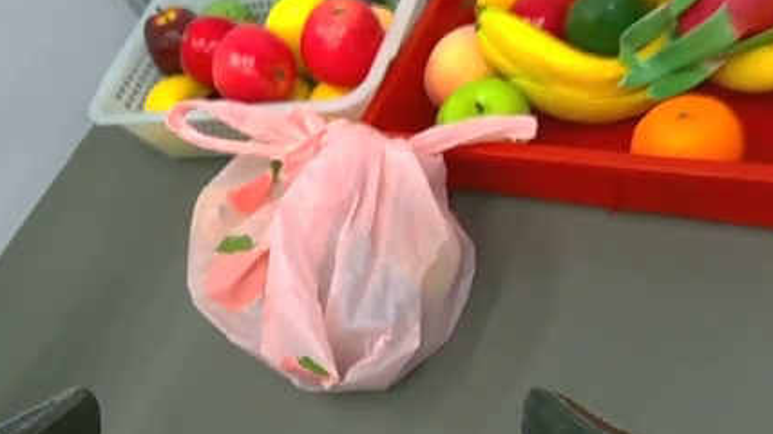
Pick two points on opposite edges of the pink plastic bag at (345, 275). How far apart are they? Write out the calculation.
Physical size ≈ 20.8 cm
Edges: (342, 390), (351, 122)
Size in pixels = √((351 − 342)² + (390 − 122)²) = 268 px
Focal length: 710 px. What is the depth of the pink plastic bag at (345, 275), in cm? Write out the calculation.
Distance from the camera = focal length × physical size ÷ size in pixels = 710 × 20.8 ÷ 268 = 55.1 cm
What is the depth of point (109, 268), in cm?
77.9
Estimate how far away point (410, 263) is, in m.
0.49
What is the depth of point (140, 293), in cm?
73.8
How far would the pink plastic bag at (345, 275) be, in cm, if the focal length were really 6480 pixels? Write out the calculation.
Distance from the camera = focal length × physical size ÷ size in pixels = 6480 × 20.8 ÷ 268 = 502.9 cm
